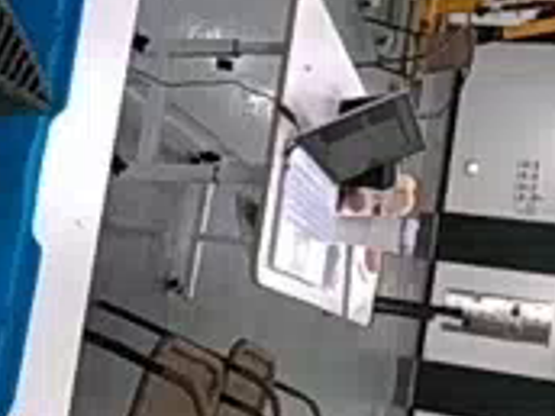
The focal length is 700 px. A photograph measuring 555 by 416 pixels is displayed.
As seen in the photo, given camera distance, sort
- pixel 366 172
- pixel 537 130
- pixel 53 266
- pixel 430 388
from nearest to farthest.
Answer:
pixel 53 266
pixel 366 172
pixel 537 130
pixel 430 388

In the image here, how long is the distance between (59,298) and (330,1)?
3.729 meters

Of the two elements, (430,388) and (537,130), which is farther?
(430,388)

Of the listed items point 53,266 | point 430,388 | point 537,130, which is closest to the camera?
point 53,266

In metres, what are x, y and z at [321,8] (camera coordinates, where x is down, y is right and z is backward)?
(-0.405, 0.090, -1.465)

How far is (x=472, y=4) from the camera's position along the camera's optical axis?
261.14 inches

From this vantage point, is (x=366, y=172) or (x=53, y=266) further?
(x=366, y=172)

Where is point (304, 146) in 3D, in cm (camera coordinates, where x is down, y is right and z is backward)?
(-11.4, 5.3, -134.3)

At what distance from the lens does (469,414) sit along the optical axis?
899.8cm

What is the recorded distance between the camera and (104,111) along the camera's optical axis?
633 mm

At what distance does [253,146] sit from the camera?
10.870 ft

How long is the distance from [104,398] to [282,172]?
119.3 cm

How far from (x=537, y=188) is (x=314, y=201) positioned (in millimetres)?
7354

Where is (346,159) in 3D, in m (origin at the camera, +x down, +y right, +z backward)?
(-0.100, 0.148, -1.496)

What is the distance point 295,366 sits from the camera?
432.7 centimetres

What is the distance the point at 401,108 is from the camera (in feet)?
4.432

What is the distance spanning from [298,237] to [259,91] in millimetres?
1916

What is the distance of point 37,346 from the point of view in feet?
1.855

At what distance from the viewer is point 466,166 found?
27.747 ft

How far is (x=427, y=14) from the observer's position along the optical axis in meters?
6.718

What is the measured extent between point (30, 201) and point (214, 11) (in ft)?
7.809

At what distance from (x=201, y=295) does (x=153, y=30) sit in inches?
41.38

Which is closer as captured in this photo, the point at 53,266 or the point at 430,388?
the point at 53,266
